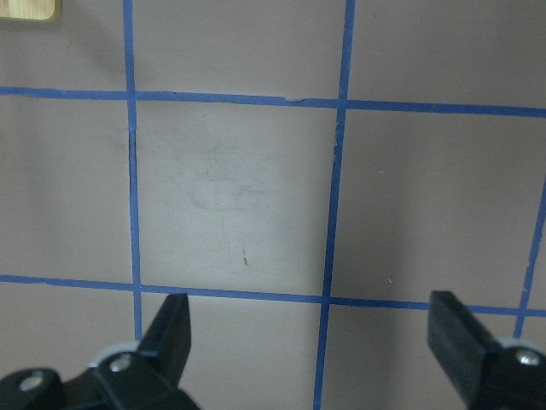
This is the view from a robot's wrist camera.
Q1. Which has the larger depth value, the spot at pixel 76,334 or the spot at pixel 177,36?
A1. The spot at pixel 76,334

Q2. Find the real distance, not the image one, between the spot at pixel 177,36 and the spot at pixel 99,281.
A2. About 31.2 cm

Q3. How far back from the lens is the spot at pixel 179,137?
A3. About 46.0 cm

